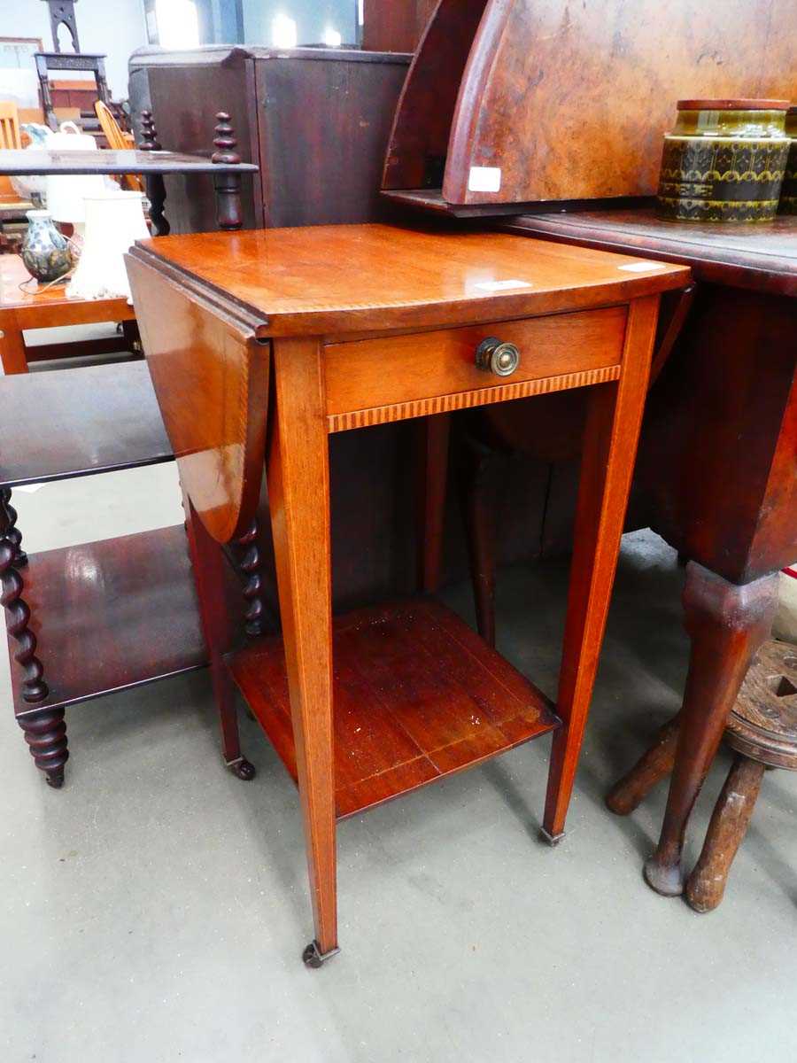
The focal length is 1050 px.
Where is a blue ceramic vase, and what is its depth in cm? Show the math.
Pixel: (44, 248)
Edges: (35, 211), (53, 280)
Size in the image = √((53 − 35)² + (280 − 211)²) = 71 px
Actual size ≈ 18.9 cm
Distance from the camera = focal length × actual size / size in the image = 1050 × 18.9 / 71 = 279.5 cm
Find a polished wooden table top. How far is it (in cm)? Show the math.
Pixel: (402, 275)
Edges: (138, 254), (682, 283)
Size in the image = √((682 − 138)² + (283 − 254)²) = 545 px
Actual size ≈ 51.1 cm
Distance from the camera = focal length × actual size / size in the image = 1050 × 51.1 / 545 = 98.4 cm
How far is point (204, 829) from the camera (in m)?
1.430
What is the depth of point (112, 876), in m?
1.356
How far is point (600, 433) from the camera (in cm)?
110.0
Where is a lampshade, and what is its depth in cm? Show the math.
Pixel: (107, 244)
Edges: (91, 298), (124, 191)
Size in the image = √((124 − 91)² + (298 − 191)²) = 112 px
Actual size ≈ 22.7 cm
Distance from the camera = focal length × actual size / size in the image = 1050 × 22.7 / 112 = 212.8 cm
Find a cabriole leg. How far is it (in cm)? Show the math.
Pixel: (708, 695)
Edges: (661, 893), (734, 584)
Size in the image = √((734 − 661)² + (893 − 584)²) = 318 px
Actual size ≈ 35.8 cm
Distance from the camera = focal length × actual size / size in the image = 1050 × 35.8 / 318 = 118.2 cm
